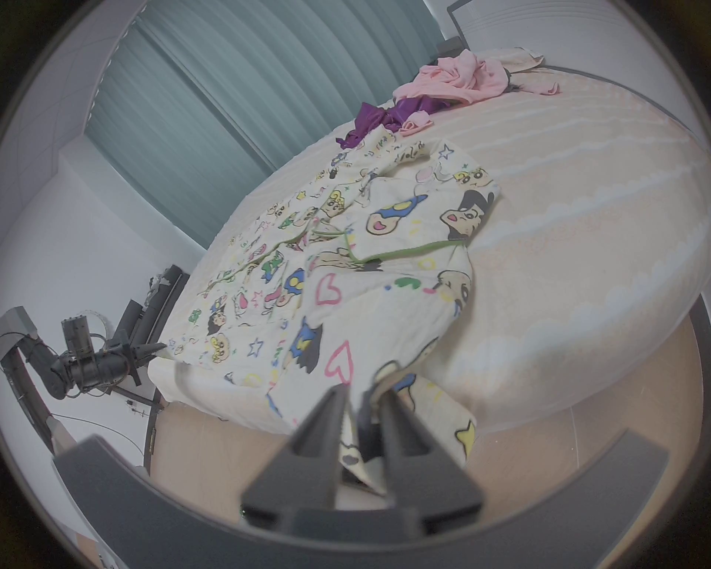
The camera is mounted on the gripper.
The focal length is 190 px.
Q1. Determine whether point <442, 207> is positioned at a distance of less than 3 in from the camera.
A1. no

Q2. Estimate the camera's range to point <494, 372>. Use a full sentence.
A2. Point <494, 372> sits 8.4 cm from the camera.

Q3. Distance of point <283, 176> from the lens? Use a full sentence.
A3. Point <283, 176> is at a depth of 82.4 cm.

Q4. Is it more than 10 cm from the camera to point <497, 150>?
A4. yes

